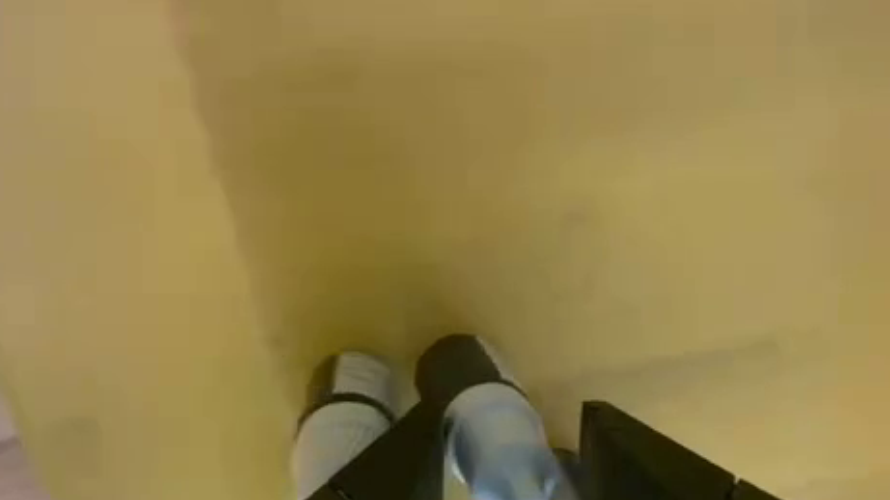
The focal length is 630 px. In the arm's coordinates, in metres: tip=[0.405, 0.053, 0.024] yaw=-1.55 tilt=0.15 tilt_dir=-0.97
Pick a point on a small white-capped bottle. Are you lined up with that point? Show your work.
Small white-capped bottle: pixel (491, 444)
Going straight down, the gripper lands at: (524, 437)
Gap right in the picture: about -0.006 m
Gap up in the picture: about 0.001 m
Picture right, in the arm's axes = (cos(yaw), sin(yaw)) = (cos(-1.55), sin(-1.55)) = (0.021, -1.000)
Picture up, in the arm's axes = (-sin(yaw), cos(yaw)) = (1.000, 0.021)
Move = gap right * picture right + gap up * picture up = -0.006 * (0.021, -1.000) + 0.001 * (1.000, 0.021) = (0.001, 0.006) m
Goal = tip + move = (0.405, 0.053) + (0.001, 0.006) = (0.406, 0.059) m
Length of the move = sqrt(0.001^2 + 0.006^2) = 0.006 m
Lined up (within 0.02 m)? 0.006 < 0.02, so yes
